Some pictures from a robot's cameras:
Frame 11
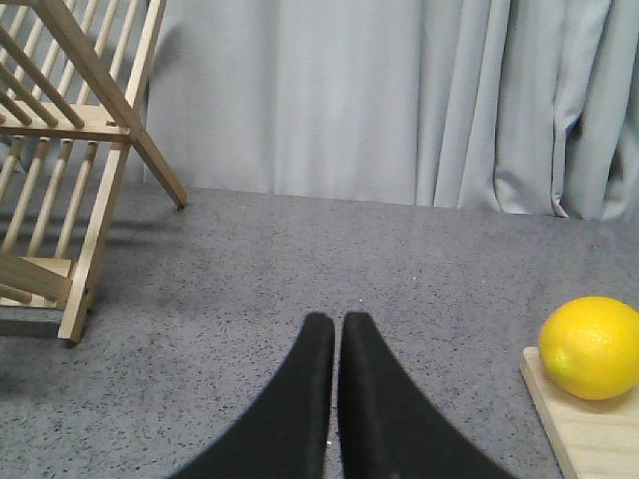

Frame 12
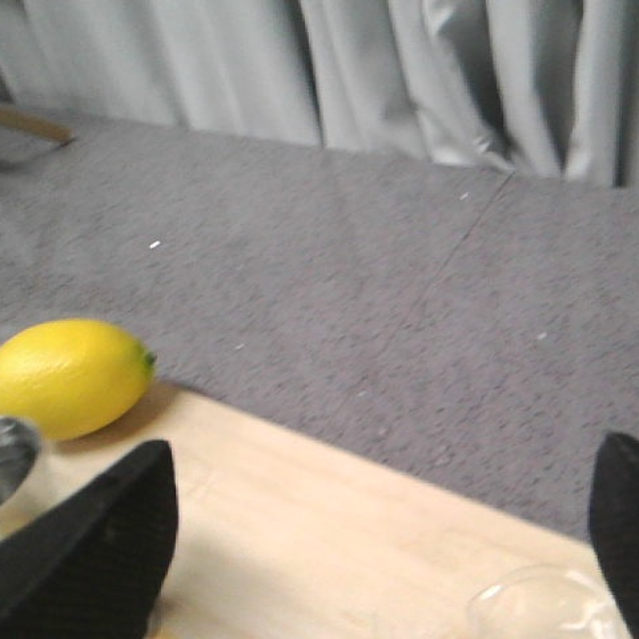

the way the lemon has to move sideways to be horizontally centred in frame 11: left.
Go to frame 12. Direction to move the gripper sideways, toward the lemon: left.
